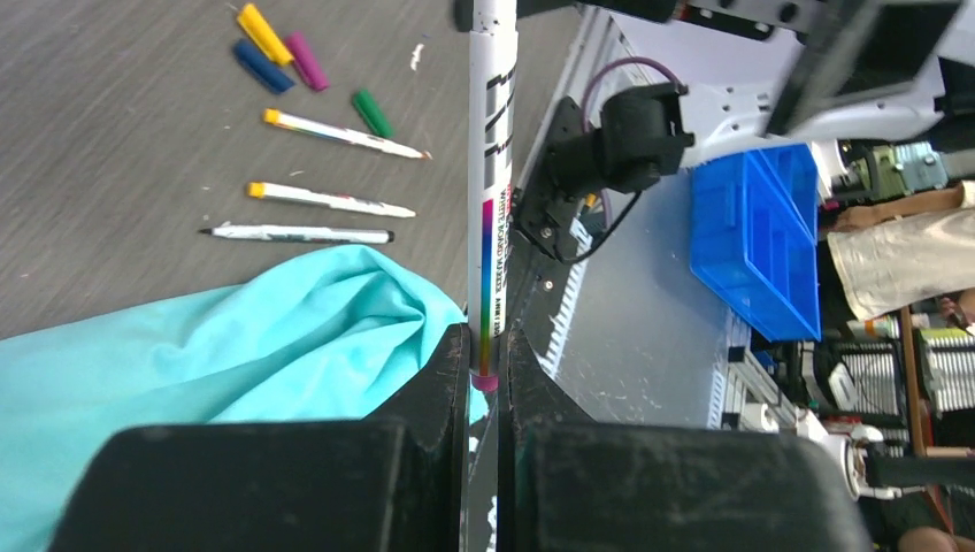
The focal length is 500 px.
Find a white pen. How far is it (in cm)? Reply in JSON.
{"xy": [262, 190], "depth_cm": 32.1}
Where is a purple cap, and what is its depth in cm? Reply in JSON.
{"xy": [306, 63], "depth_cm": 35.4}
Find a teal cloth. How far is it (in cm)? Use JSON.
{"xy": [296, 345], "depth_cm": 31.2}
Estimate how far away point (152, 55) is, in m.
0.295
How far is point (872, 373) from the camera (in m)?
3.275
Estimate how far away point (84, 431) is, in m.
0.235
